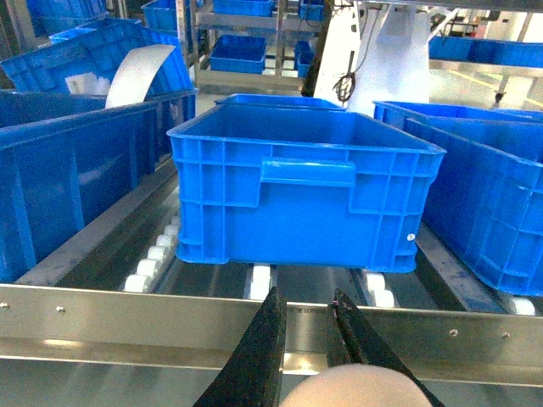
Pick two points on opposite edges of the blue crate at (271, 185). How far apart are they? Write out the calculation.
Actual span ≈ 28.7 cm
Edges: (180, 181), (426, 193)
Span in pixels = √((426 - 180)² + (193 - 181)²) = 246 px
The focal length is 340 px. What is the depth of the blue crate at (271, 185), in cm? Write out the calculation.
Distance from the camera = focal length · actual span / span in pixels = 340 · 28.7 / 246 = 39.7 cm
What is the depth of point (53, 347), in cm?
36.4
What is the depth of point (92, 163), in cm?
49.8
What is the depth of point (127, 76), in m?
0.70
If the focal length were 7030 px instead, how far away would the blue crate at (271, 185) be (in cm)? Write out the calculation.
Distance from the camera = focal length · actual span / span in pixels = 7030 · 28.7 / 246 = 820.2 cm
